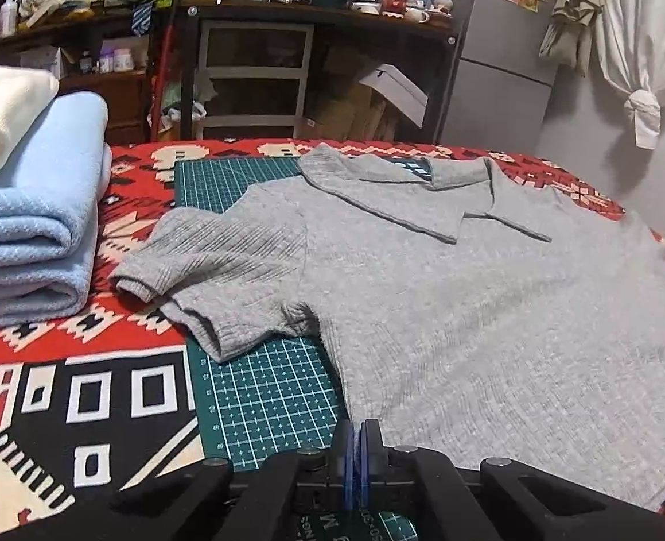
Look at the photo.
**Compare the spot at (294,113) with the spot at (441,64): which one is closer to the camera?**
spot at (441,64)

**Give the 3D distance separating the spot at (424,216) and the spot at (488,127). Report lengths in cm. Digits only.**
149

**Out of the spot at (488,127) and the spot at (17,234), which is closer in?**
spot at (17,234)

